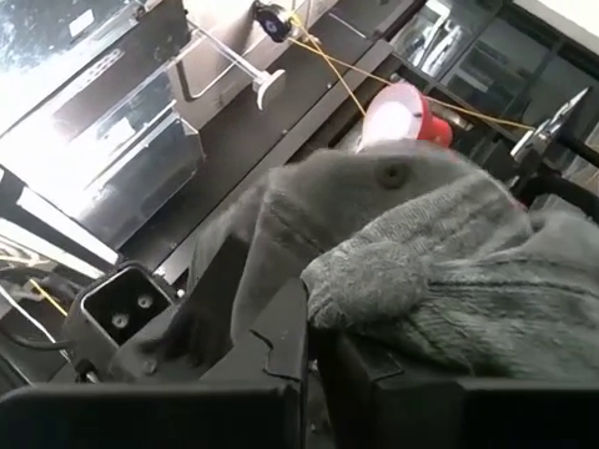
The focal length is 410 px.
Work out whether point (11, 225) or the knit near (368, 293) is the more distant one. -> point (11, 225)
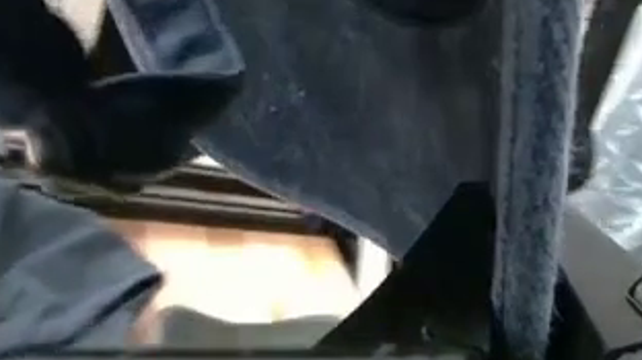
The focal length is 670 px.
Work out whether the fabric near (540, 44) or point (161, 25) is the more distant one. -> point (161, 25)
